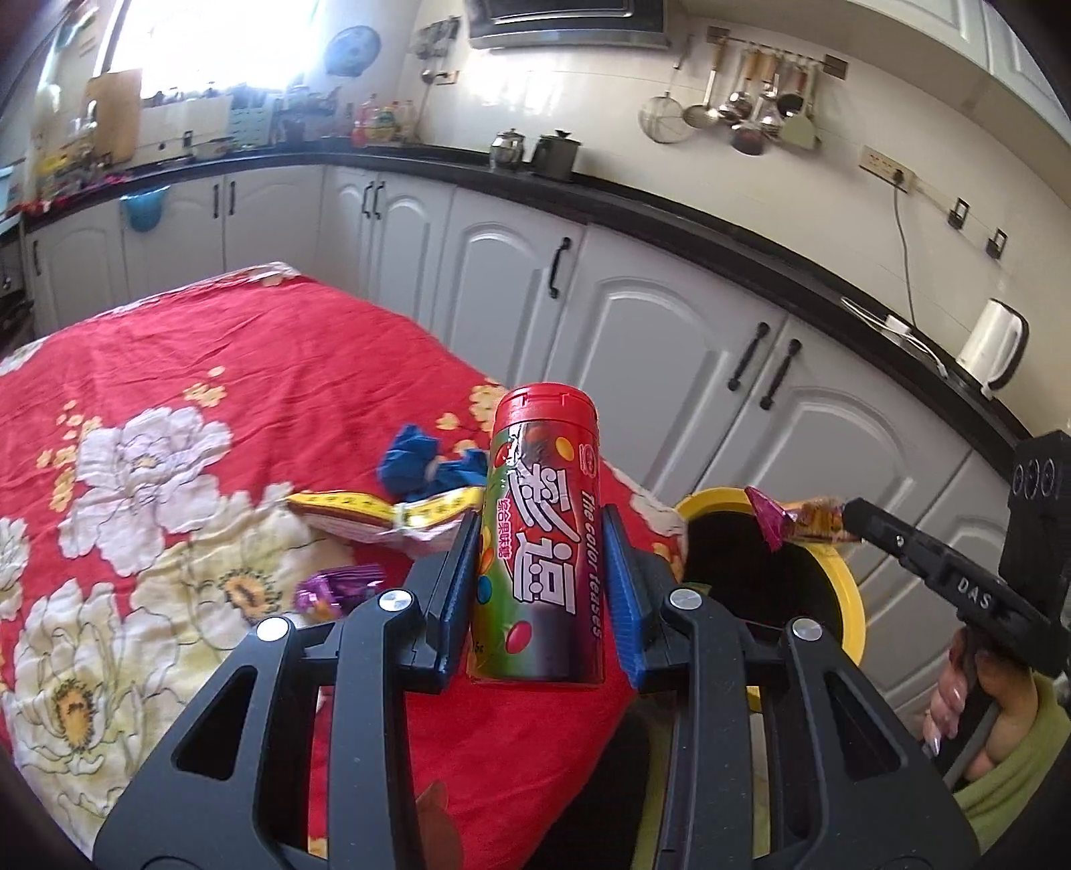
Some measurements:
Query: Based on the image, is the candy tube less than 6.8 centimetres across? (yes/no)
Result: Yes
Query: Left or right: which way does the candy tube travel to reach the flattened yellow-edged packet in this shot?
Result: Left
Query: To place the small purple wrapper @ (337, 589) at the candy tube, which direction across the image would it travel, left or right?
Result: Right
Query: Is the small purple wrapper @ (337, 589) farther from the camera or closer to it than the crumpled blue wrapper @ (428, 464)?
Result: Closer
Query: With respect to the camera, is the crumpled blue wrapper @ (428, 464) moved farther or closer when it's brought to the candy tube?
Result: Closer
